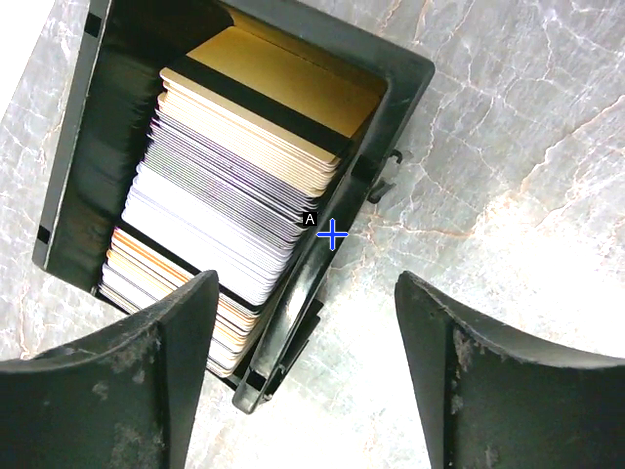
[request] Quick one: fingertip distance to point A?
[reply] Roughly 2.6 centimeters.
